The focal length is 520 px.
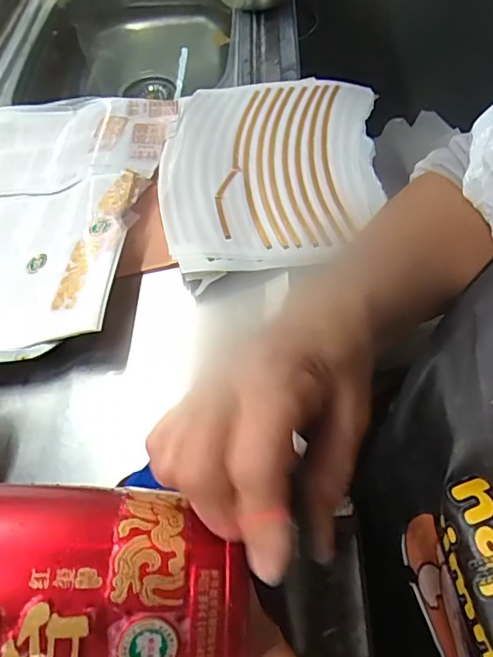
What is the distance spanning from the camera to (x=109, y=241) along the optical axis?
1.453 ft

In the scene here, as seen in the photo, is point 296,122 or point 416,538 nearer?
point 416,538

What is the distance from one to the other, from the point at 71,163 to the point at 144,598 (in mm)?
462

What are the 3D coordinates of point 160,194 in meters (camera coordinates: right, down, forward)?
(-0.081, -0.128, 0.488)

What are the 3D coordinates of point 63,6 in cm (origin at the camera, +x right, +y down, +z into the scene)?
(-30.7, -53.8, 84.3)

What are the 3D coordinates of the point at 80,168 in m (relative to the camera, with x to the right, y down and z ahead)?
(-0.172, -0.166, 0.532)

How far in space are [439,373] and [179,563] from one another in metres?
0.164

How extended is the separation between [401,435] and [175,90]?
632 mm

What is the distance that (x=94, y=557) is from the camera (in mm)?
216

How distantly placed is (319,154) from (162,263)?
0.190 m

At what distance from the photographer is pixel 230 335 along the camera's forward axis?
0.452m

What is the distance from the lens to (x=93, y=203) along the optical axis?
1.597ft

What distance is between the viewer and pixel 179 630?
0.213 meters

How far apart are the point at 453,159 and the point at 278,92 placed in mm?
279

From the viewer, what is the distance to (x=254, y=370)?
0.195 meters

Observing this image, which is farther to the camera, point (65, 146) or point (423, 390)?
point (65, 146)

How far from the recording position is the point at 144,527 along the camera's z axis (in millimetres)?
229

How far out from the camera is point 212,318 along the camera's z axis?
1.462 ft

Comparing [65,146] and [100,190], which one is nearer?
[100,190]

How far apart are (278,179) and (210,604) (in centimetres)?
37.6

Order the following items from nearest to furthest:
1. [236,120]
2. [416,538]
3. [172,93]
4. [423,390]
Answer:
[423,390] → [416,538] → [236,120] → [172,93]

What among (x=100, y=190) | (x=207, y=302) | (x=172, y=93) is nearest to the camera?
(x=207, y=302)

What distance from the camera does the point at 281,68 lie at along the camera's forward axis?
0.611 m
